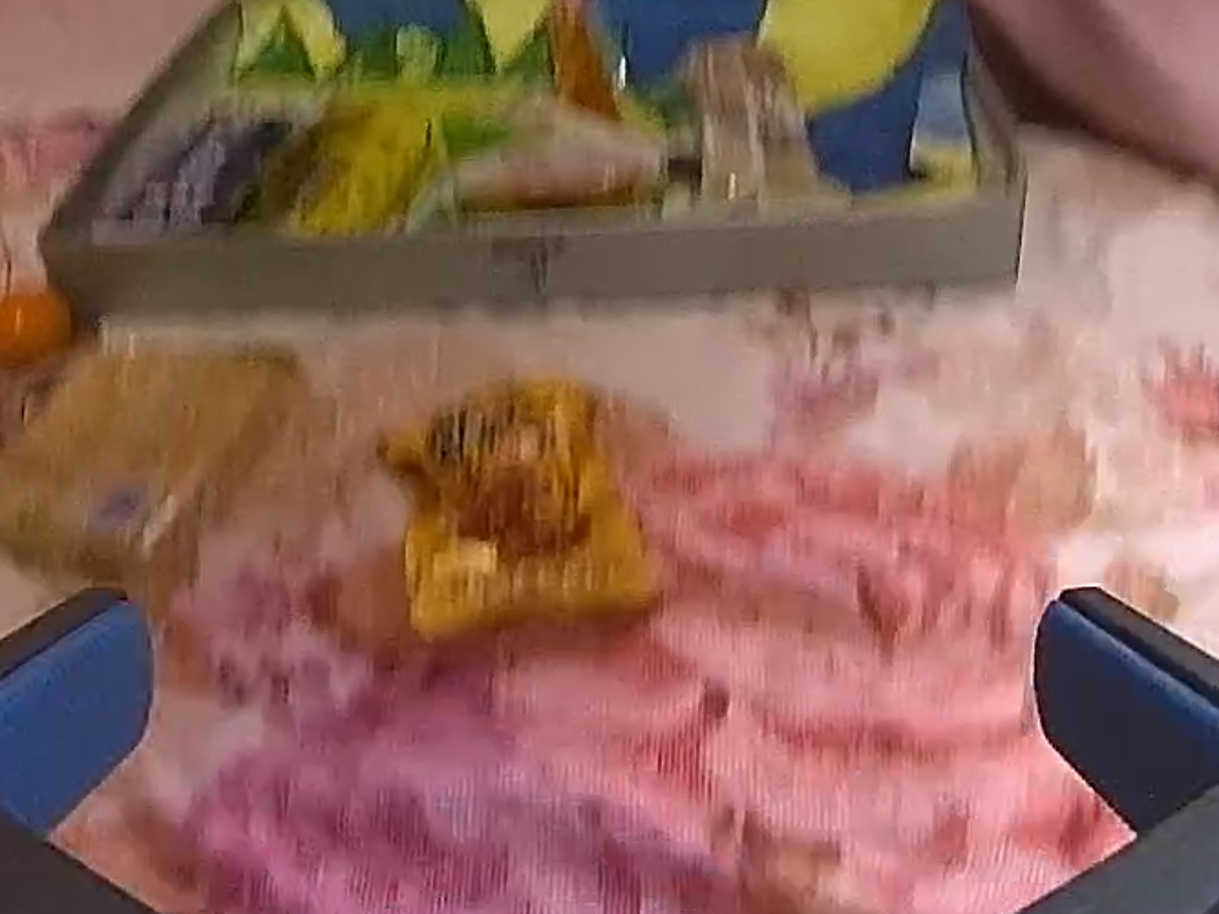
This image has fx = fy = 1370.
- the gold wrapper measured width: 5.9 cm
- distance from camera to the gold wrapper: 35.9 cm
